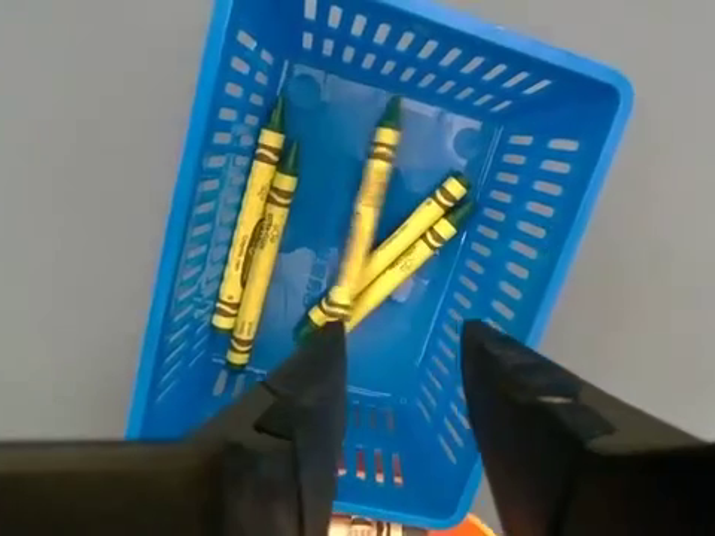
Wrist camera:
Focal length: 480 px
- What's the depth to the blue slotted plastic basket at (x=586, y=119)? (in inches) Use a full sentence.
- The blue slotted plastic basket at (x=586, y=119) lies at roughly 5.6 inches from the camera.
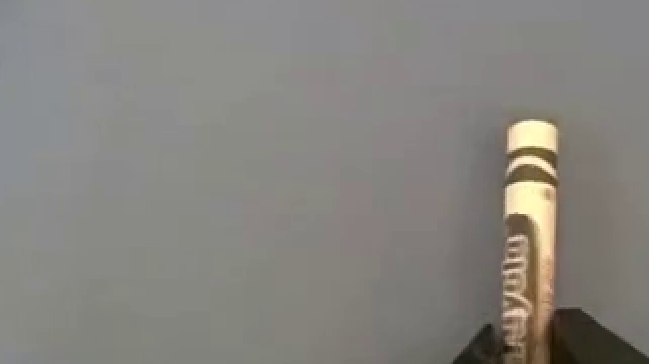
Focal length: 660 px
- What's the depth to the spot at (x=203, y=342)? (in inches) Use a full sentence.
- The spot at (x=203, y=342) lies at roughly 4.1 inches from the camera.
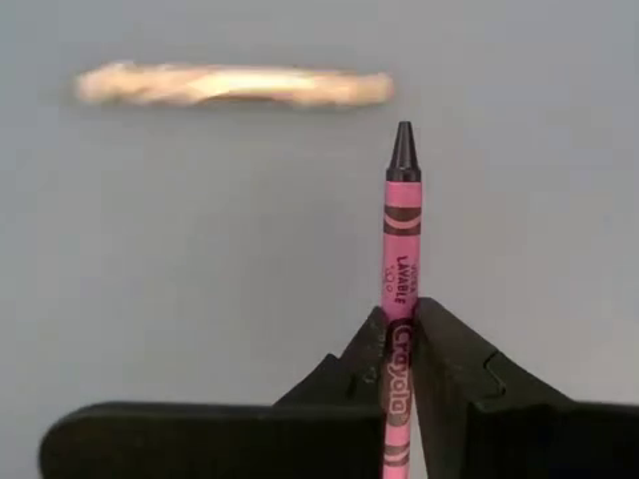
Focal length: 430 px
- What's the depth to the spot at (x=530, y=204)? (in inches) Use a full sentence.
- The spot at (x=530, y=204) lies at roughly 5.8 inches from the camera.
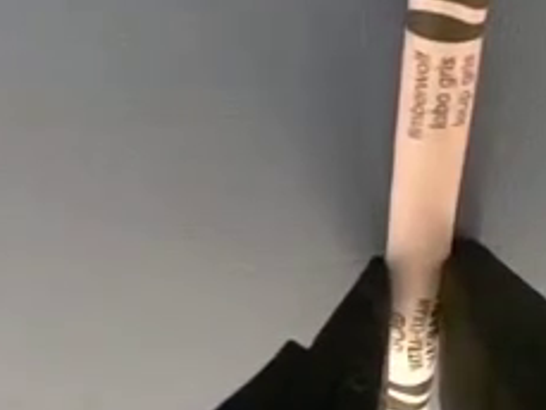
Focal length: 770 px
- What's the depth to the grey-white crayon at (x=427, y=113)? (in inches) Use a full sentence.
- The grey-white crayon at (x=427, y=113) lies at roughly 3.4 inches from the camera.
